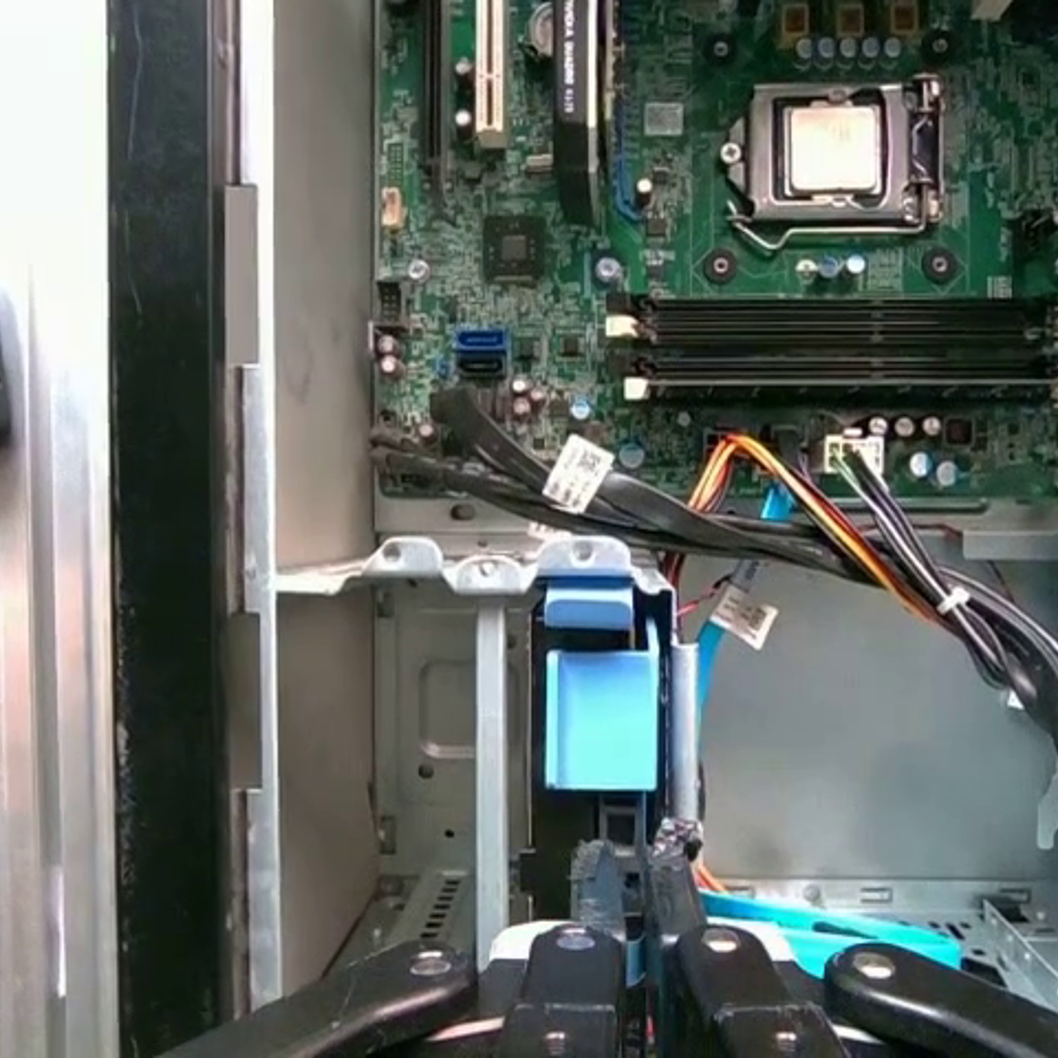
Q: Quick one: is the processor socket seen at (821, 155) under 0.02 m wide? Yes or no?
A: no
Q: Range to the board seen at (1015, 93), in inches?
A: 11.6 in
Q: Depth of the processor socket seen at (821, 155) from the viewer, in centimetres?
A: 29.3 cm
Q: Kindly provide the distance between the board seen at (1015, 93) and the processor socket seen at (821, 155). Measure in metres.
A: 0.071 m
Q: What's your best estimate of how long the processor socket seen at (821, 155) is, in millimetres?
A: 74 mm
